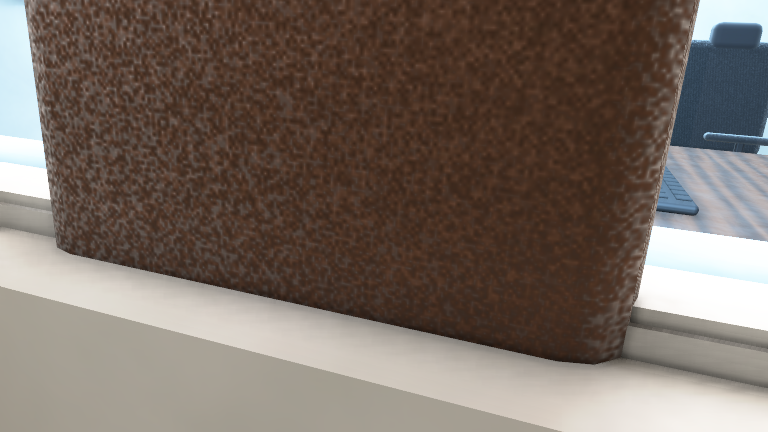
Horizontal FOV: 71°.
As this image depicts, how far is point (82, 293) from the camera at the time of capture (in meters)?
0.344

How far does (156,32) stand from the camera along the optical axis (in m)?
0.329

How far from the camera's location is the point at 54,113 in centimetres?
37.4

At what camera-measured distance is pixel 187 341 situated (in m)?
0.304

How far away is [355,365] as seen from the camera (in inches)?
11.12

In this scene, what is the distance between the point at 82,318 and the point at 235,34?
19.5cm

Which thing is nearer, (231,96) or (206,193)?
(231,96)

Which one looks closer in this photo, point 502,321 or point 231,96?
point 502,321

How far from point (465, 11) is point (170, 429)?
0.964 ft

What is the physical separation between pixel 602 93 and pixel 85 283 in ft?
1.100

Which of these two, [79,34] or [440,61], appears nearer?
[440,61]

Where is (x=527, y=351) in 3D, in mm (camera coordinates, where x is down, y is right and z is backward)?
(76, 80, -301)

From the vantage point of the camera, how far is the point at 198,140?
339mm

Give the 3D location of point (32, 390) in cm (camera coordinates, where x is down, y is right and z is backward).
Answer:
(11.8, -23.8, -36.5)

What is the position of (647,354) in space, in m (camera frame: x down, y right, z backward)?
(0.077, 0.146, -0.299)

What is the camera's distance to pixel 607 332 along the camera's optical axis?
11.51 inches

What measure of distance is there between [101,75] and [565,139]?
0.292 m

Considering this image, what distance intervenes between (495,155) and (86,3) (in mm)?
273

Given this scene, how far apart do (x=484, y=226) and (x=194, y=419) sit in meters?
0.204

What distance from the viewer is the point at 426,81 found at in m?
0.281

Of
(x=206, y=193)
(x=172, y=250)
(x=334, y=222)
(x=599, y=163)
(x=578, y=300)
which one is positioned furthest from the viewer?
(x=172, y=250)

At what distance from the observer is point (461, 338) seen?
0.313 m

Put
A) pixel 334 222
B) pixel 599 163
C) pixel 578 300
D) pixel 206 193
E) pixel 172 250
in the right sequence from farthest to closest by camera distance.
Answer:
pixel 172 250 → pixel 206 193 → pixel 334 222 → pixel 578 300 → pixel 599 163
